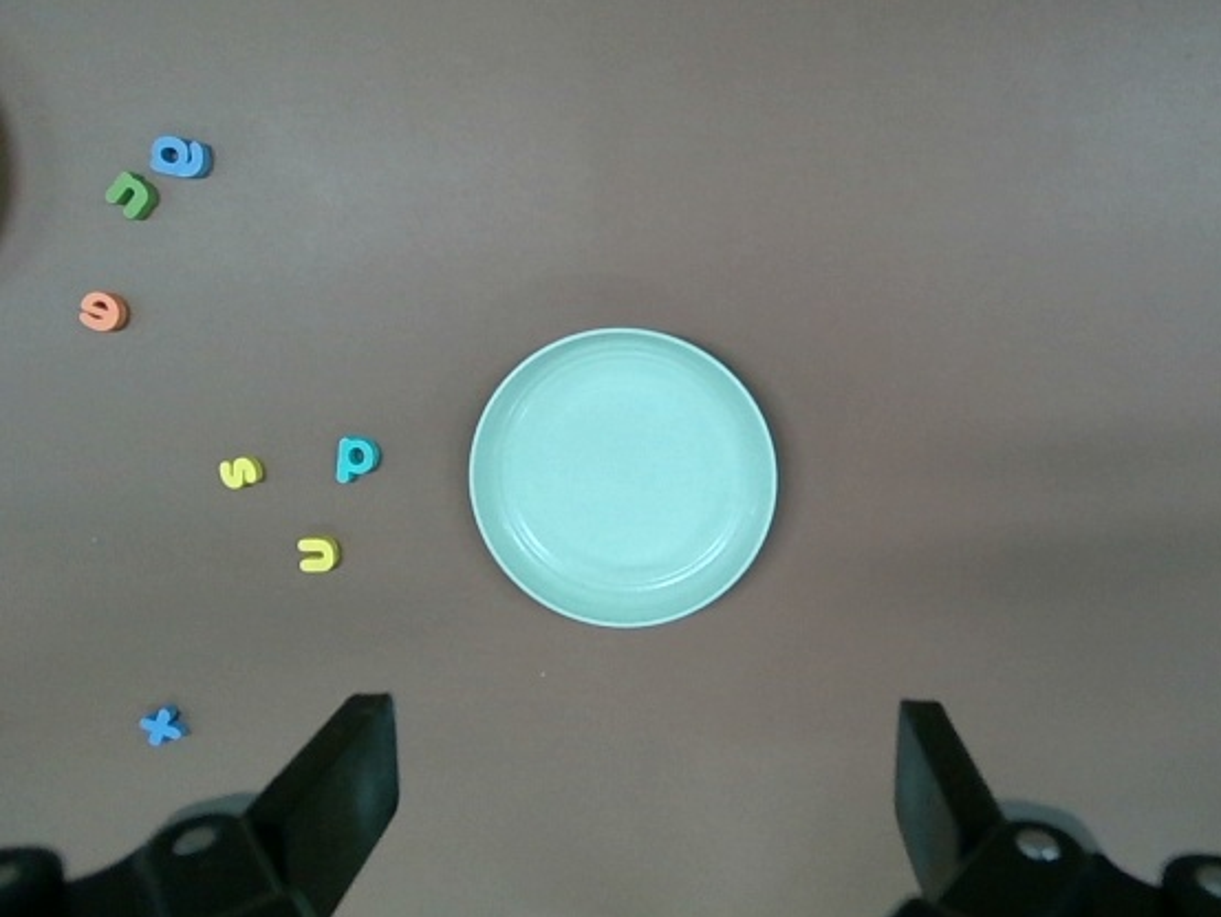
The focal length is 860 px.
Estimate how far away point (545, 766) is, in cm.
61.2
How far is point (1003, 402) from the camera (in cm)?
56.3
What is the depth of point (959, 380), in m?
0.56
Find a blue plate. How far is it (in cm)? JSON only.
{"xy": [624, 472], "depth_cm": 57.0}
